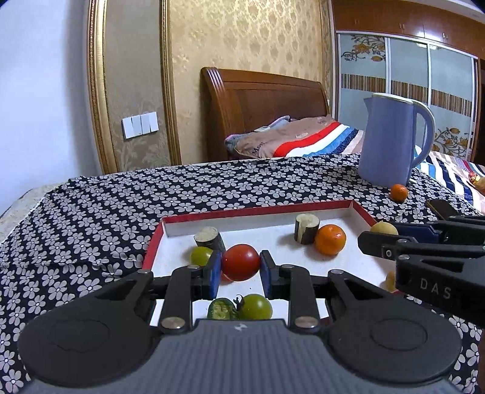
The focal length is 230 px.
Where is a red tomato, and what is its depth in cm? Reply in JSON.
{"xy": [241, 262], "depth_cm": 14.1}
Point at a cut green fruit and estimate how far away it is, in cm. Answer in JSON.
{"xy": [221, 308], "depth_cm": 19.8}
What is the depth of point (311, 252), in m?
0.300
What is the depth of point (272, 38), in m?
1.480
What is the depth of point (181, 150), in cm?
116.9
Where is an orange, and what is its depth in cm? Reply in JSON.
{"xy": [330, 239], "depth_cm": 28.0}
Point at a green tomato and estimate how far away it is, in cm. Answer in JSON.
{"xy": [256, 306], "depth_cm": 19.6}
